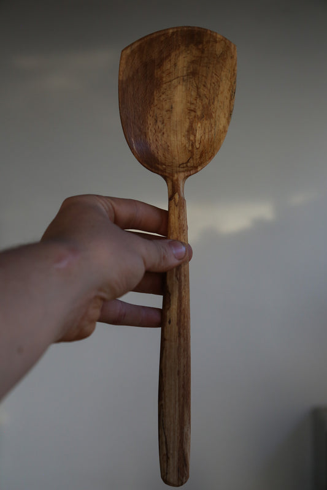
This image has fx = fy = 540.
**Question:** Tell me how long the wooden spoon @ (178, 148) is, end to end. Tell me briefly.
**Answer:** Roughly 12.0 inches.

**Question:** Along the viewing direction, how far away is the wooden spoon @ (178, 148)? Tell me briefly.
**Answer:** Around 14.5 inches.

